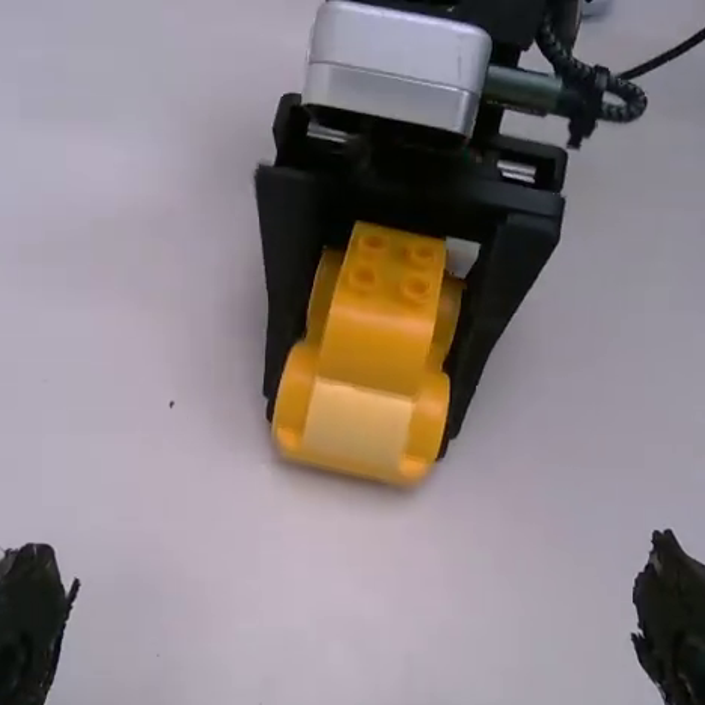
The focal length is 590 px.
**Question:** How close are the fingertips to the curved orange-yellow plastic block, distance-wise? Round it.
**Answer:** 4 inches

